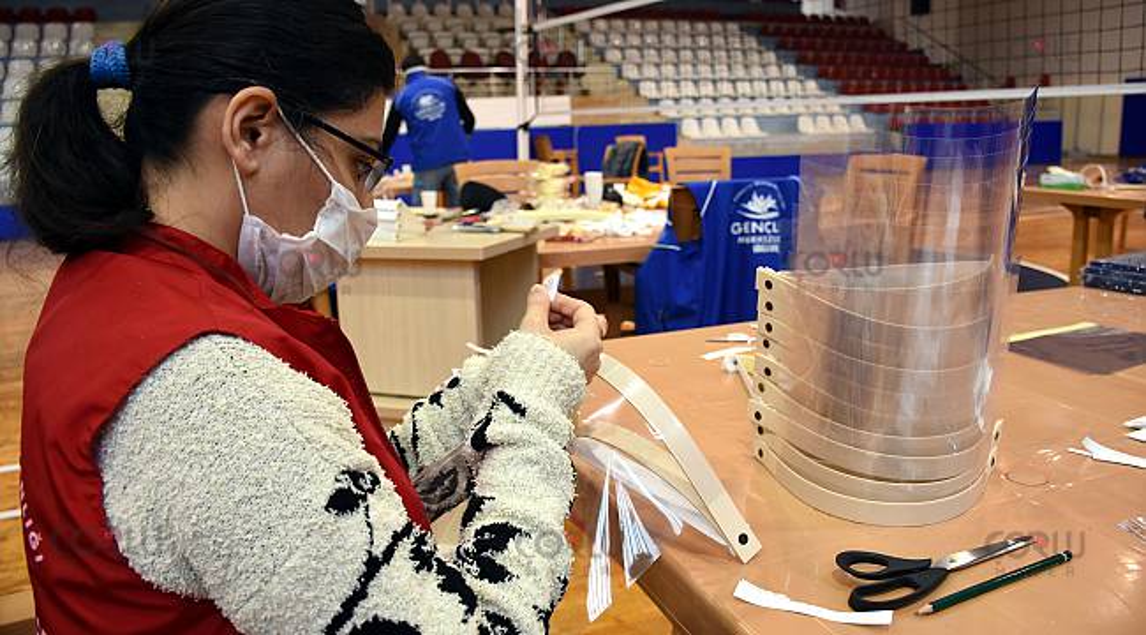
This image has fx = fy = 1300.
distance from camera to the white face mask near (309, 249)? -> 117.8 centimeters
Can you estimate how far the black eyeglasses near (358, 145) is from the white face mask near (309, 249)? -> 11.4 centimeters
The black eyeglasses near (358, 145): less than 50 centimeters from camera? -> no
